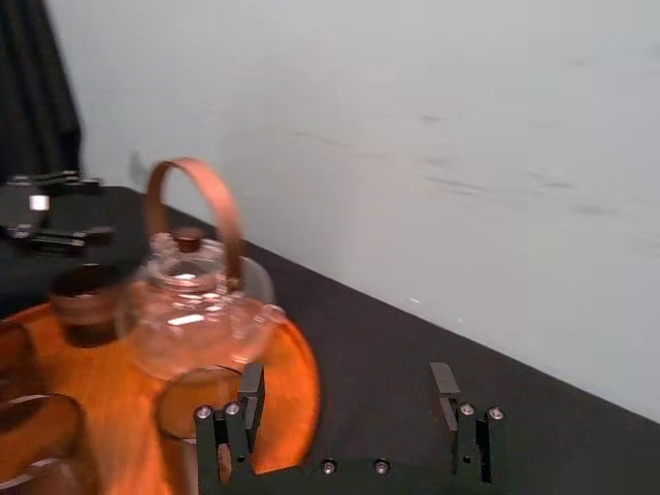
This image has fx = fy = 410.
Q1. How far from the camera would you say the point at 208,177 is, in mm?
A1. 312 millimeters.

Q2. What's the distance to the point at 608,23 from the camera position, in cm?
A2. 29.6 centimeters.

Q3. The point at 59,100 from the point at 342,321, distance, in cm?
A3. 85.3 centimeters.

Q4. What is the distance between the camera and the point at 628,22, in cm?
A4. 28.9 centimeters.

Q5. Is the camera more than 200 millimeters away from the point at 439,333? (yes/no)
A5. Yes.

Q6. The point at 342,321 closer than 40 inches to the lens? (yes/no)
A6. Yes.

